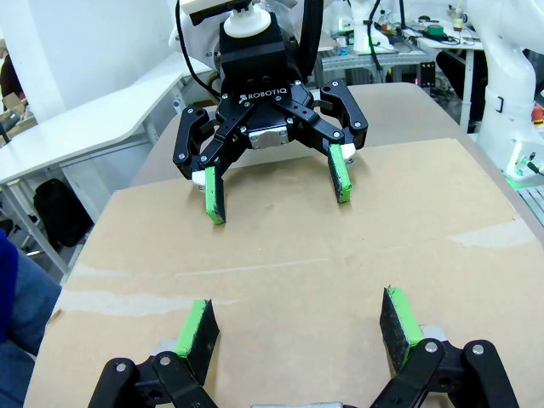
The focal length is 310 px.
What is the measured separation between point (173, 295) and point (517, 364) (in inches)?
7.60

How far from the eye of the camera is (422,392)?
0.066 meters

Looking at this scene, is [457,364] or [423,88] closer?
[457,364]

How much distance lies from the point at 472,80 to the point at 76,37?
226.0 centimetres

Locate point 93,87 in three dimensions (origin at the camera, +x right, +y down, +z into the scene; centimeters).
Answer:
(-99.3, -65.2, 143.6)

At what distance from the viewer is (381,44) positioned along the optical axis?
141.0 centimetres

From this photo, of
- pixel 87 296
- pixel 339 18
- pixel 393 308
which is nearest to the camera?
pixel 393 308

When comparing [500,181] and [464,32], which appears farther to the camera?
[464,32]

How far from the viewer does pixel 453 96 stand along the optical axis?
2.150m

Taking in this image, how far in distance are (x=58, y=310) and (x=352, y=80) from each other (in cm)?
212.0

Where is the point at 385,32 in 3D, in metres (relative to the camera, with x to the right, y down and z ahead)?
(0.695, -1.055, 1.614)

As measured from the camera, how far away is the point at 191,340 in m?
0.107

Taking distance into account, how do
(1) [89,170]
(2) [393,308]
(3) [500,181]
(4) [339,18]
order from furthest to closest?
1. (4) [339,18]
2. (1) [89,170]
3. (3) [500,181]
4. (2) [393,308]

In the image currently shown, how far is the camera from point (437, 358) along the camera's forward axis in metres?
0.076

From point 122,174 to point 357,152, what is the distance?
1461mm

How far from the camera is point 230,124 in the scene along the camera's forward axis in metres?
0.227

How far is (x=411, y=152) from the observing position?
0.813 ft

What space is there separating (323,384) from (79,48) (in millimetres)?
1824

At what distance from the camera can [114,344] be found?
153 millimetres

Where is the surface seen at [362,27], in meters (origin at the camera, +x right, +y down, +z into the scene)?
(0.468, -0.918, 1.382)

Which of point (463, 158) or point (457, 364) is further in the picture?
point (463, 158)

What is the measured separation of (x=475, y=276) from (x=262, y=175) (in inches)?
7.06

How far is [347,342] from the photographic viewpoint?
136mm
